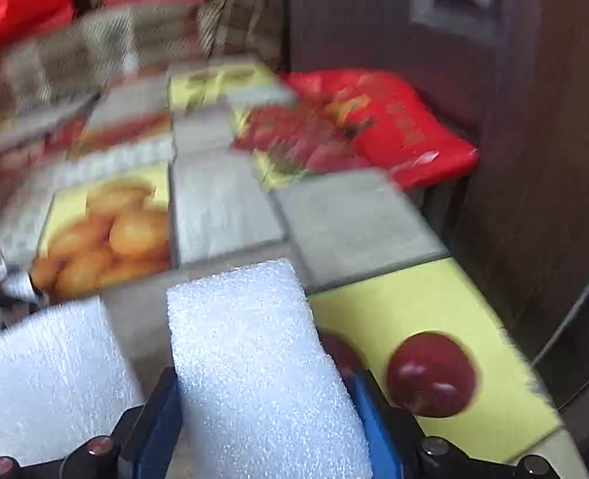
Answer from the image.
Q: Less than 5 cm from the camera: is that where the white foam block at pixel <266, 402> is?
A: no
